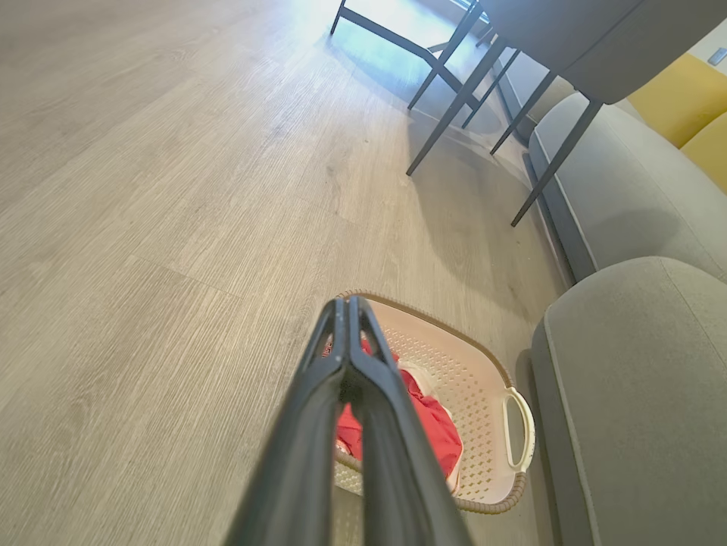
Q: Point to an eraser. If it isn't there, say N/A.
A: N/A
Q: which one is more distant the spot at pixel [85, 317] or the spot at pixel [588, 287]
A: the spot at pixel [588, 287]
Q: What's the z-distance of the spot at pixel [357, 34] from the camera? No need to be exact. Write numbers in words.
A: sixty-nine inches
